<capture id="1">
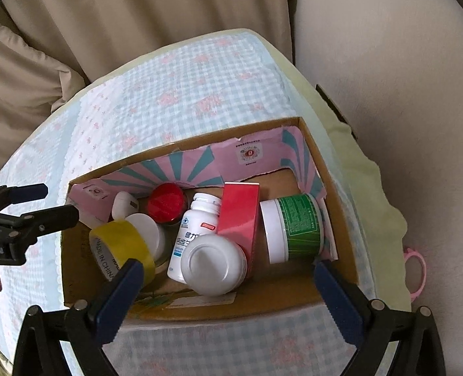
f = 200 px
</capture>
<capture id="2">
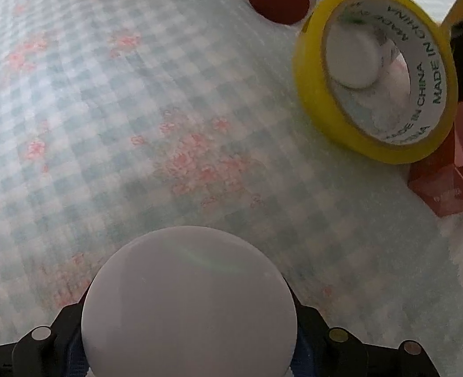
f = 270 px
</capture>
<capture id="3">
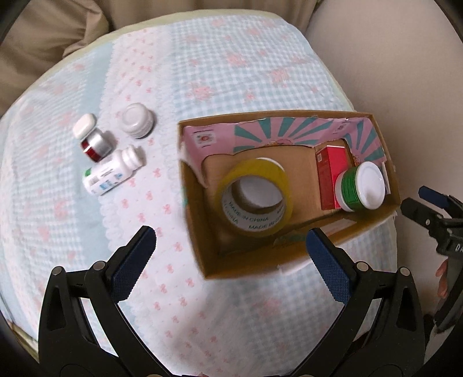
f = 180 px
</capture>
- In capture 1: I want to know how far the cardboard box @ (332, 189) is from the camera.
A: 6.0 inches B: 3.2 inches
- A
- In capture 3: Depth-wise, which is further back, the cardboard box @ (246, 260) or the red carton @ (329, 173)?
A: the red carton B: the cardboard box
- A
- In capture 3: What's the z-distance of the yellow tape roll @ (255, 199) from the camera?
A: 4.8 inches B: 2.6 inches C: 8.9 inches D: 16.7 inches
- C
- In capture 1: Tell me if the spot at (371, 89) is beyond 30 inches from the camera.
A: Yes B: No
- B
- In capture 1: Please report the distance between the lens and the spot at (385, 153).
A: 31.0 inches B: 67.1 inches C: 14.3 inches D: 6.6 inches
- C
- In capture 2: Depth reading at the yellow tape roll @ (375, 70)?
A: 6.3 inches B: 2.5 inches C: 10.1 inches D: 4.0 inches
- A
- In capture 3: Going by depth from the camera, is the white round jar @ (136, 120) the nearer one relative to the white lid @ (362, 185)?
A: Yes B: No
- B
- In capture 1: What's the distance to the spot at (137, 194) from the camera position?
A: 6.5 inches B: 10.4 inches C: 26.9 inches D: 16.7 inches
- B
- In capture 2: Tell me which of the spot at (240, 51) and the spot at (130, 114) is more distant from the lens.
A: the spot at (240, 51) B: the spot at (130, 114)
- A
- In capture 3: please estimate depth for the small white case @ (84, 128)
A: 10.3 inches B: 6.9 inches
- A
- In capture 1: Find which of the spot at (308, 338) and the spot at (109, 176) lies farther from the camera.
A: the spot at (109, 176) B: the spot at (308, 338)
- A
